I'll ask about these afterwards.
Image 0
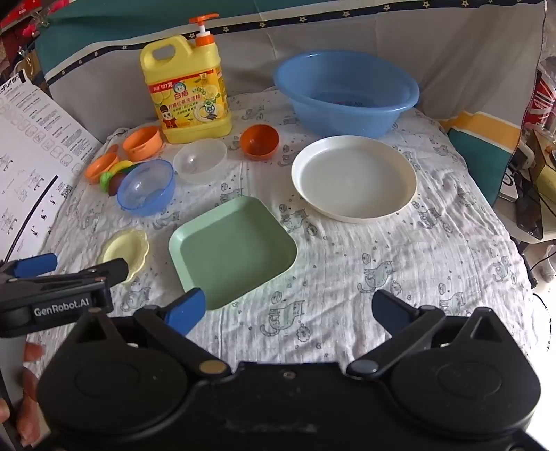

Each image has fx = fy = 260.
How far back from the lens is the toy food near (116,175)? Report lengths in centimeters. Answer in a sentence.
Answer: The range from the camera to the toy food near (116,175) is 41.3 centimetres.
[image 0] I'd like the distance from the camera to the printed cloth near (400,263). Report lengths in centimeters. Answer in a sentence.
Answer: Looking through the camera, the printed cloth near (400,263) is about 28.5 centimetres away.
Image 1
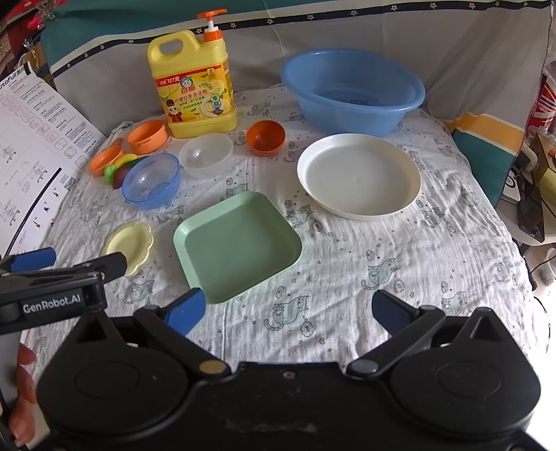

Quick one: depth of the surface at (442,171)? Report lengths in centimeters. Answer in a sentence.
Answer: The z-distance from the camera to the surface at (442,171) is 38.1 centimetres.
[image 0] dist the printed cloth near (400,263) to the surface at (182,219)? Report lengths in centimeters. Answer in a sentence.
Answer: The estimated distance from the surface at (182,219) to the printed cloth near (400,263) is 30.4 centimetres.
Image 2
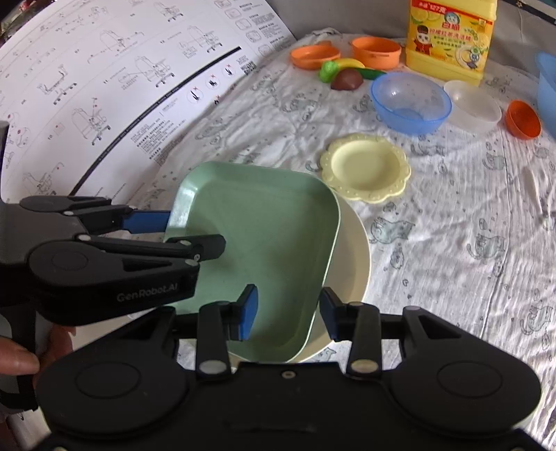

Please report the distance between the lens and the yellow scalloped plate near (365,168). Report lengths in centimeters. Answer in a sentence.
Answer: The depth of the yellow scalloped plate near (365,168) is 26.8 centimetres.
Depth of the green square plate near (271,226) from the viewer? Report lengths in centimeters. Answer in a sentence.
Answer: The distance between the camera and the green square plate near (271,226) comes out to 19.2 centimetres.
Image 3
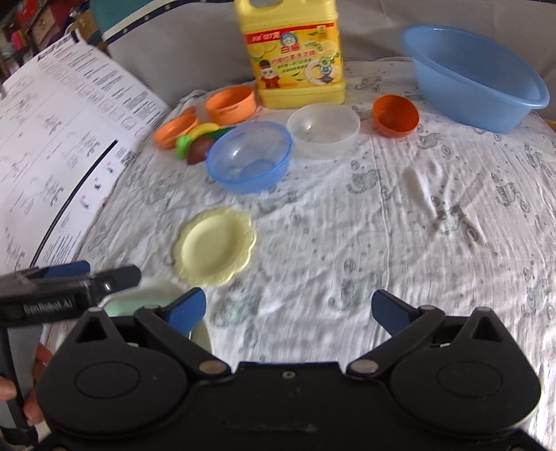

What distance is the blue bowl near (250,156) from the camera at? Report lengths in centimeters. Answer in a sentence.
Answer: The blue bowl near (250,156) is at a depth of 34.1 centimetres.
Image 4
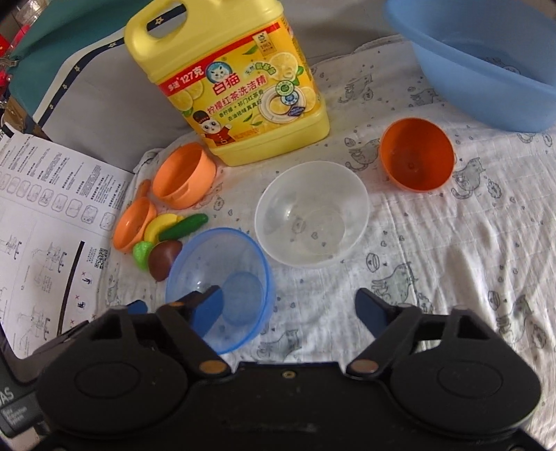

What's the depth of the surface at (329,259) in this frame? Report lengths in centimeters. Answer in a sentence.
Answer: The camera sees the surface at (329,259) at a depth of 21.2 centimetres.
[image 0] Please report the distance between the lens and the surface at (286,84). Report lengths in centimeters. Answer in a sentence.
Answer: From where the picture was taken, the surface at (286,84) is about 43.5 centimetres away.
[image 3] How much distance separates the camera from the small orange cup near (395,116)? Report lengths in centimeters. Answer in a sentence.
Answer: The camera depth at the small orange cup near (395,116) is 31.5 centimetres.
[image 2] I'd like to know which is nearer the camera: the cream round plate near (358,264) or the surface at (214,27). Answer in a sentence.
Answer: Depth-wise, of the cream round plate near (358,264) and the surface at (214,27), the nearer is the cream round plate near (358,264).
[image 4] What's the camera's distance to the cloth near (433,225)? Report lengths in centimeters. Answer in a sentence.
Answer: The picture puts the cloth near (433,225) at a depth of 18.8 centimetres.
